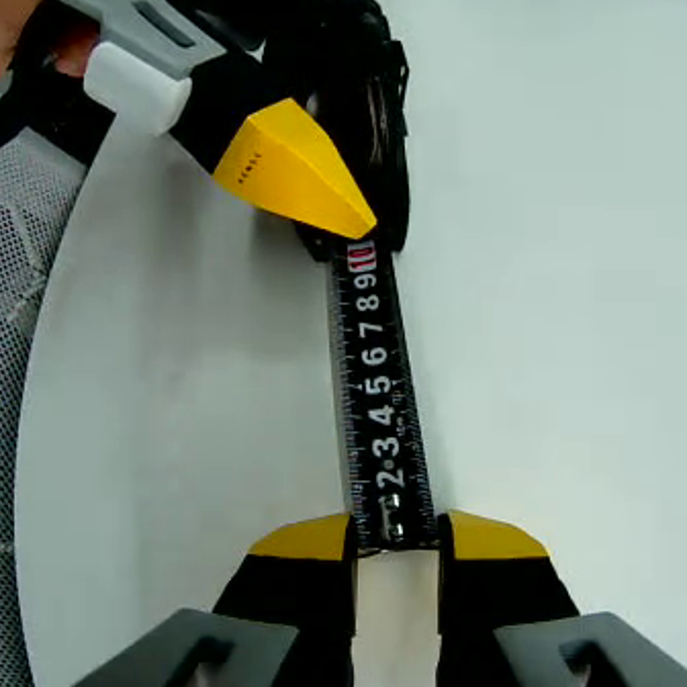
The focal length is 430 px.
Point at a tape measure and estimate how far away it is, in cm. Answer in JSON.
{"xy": [391, 510], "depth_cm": 10.7}
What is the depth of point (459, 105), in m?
0.215
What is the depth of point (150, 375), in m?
0.157
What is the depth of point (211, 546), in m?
0.125
